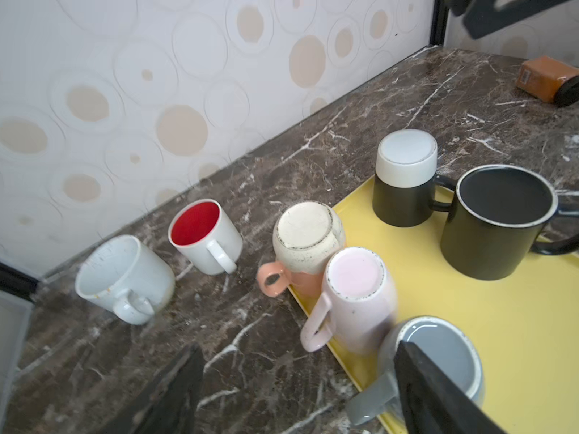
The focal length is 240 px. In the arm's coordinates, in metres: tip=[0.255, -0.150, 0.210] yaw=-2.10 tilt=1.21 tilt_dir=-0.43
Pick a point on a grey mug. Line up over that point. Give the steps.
Grey mug: at (432, 333)
Spot straight below the gripper: (348, 409)
Error right in the image ≈ 0.073 m
Error up in the image ≈ 0.032 m
Image right, in the arm's axes = (cos(yaw), sin(yaw)) = (cos(-2.10), sin(-2.10)) = (-0.505, -0.863)
Image up, in the arm's axes = (-sin(yaw), cos(yaw)) = (0.863, -0.505)
Move = error right · image right + error up · image up = 0.073 · (-0.505, -0.863) + 0.032 · (0.863, -0.505) = (-0.009, -0.079) m
Target = tip + move = (0.255, -0.150) + (-0.009, -0.079) = (0.246, -0.229) m
Length of the move = √((-0.009)² + (-0.079)²) = 0.080 m
Lined up before moving (within 0.02 m)? 0.080 ≥ 0.02, so no
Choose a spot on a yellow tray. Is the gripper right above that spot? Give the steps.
Yellow tray: at (555, 324)
Spot straight below the gripper: (348, 409)
Error right in the image ≈ 0.208 m
Error up in the image ≈ 0.058 m
Image right, in the arm's axes = (cos(yaw), sin(yaw)) = (cos(-2.10), sin(-2.10)) = (-0.505, -0.863)
Image up, in the arm's axes = (-sin(yaw), cos(yaw)) = (0.863, -0.505)
Move = error right · image right + error up · image up = 0.208 · (-0.505, -0.863) + 0.058 · (0.863, -0.505) = (-0.055, -0.209) m
Target = tip + move = (0.255, -0.150) + (-0.055, -0.209) = (0.200, -0.359) m
Length of the move = √((-0.055)² + (-0.209)²) = 0.216 m
Lined up (within 0.02 m)? 0.216 ≥ 0.02, so no
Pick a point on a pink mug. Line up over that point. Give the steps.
Pink mug: at (309, 232)
Spot straight below the gripper: (348, 409)
Error right in the image ≈ -0.015 m
Error up in the image ≈ 0.142 m
Image right, in the arm's axes = (cos(yaw), sin(yaw)) = (cos(-2.10), sin(-2.10)) = (-0.505, -0.863)
Image up, in the arm's axes = (-sin(yaw), cos(yaw)) = (0.863, -0.505)
Move = error right · image right + error up · image up = -0.015 · (-0.505, -0.863) + 0.142 · (0.863, -0.505) = (0.130, -0.059) m
Target = tip + move = (0.255, -0.150) + (0.130, -0.059) = (0.385, -0.209) m
Length of the move = √(0.130² + (-0.059)²) = 0.143 m
Lined up before moving (within 0.02 m)? 0.143 ≥ 0.02, so no
